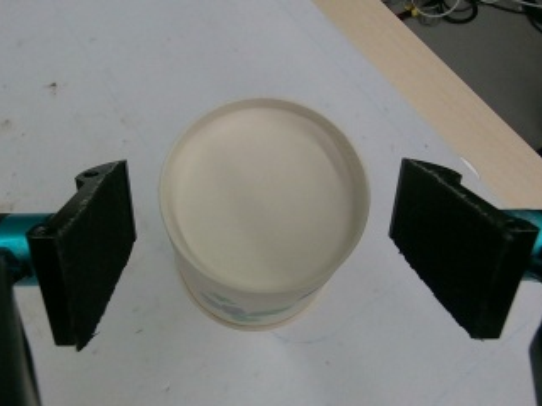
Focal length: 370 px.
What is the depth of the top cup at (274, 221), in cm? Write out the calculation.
True size ≈ 5.2 cm
Opposite edges: (176, 142), (334, 270)
Apparent size = √((334 − 176)² + (270 − 142)²) = 203 px
Depth = focal length × true size / apparent size = 370 × 5.2 / 203 = 9.5 cm
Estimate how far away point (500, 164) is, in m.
0.313
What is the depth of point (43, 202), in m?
0.287
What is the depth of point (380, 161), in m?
0.296
